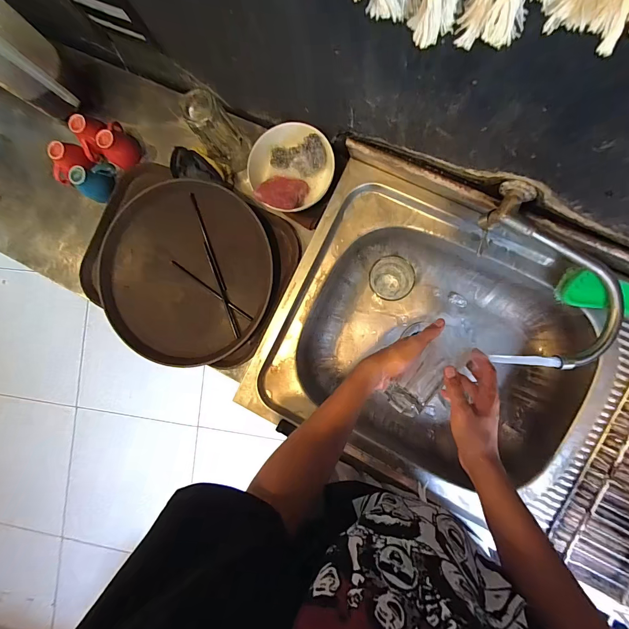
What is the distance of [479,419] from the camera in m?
0.432

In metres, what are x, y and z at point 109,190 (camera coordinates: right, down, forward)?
(-0.418, -0.251, 0.685)

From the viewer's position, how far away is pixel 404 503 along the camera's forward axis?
0.398 m

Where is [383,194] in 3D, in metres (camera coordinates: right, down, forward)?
(0.120, -0.208, 0.583)

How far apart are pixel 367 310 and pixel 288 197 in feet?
0.962

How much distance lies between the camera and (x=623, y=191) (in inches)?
14.66

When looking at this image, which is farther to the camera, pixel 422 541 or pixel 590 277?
pixel 590 277

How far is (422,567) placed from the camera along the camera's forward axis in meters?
0.289

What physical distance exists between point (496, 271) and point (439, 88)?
15.15 inches

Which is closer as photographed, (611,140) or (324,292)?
(611,140)

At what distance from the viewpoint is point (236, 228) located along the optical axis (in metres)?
0.618

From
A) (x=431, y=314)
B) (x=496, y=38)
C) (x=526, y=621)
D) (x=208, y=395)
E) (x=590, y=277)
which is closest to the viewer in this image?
(x=496, y=38)

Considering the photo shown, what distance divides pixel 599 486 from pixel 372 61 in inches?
26.65

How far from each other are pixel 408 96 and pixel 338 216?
0.760ft

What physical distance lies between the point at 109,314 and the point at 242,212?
12.91 inches

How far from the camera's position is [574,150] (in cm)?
35.3

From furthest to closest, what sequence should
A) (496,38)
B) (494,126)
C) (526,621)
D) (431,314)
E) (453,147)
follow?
(431,314), (453,147), (494,126), (526,621), (496,38)

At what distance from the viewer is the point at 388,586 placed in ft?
0.850

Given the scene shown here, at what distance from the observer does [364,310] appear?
726 mm

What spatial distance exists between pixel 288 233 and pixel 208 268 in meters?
0.164

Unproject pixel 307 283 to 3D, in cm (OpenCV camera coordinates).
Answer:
(-1.3, -5.7, 61.2)

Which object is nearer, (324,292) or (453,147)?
(453,147)

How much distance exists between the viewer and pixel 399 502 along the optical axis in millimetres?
397
